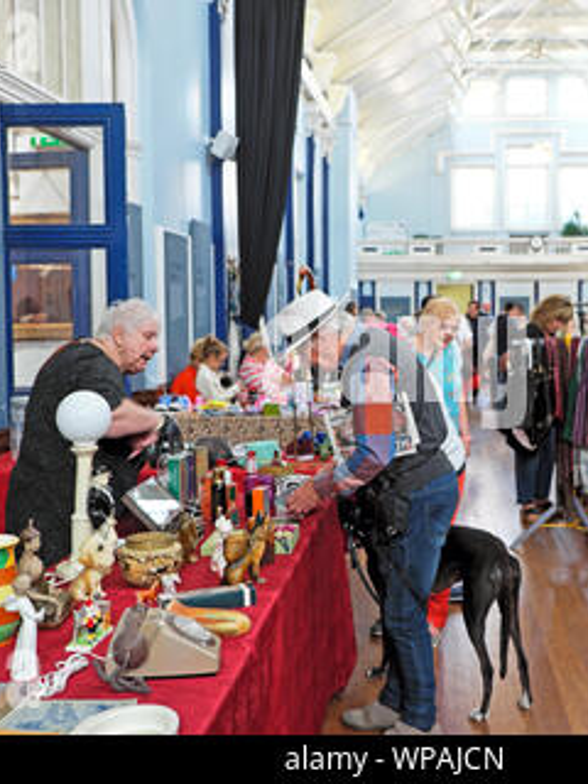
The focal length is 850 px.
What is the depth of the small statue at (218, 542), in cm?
220.1
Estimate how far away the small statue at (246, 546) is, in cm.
212.3
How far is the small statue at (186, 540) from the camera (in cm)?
224.2
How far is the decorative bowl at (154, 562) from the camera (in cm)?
201.4
